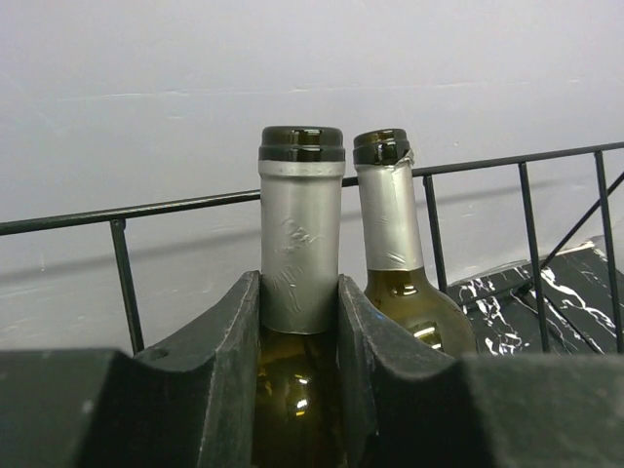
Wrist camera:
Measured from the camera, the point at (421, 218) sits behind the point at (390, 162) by 0.17 m.
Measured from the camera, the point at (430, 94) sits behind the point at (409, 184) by 0.07 m.
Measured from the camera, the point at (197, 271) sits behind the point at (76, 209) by 0.07 m.
